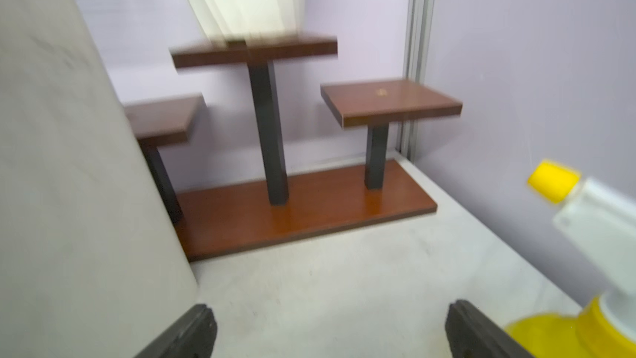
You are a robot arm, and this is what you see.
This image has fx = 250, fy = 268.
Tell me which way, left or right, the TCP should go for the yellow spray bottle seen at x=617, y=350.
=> right
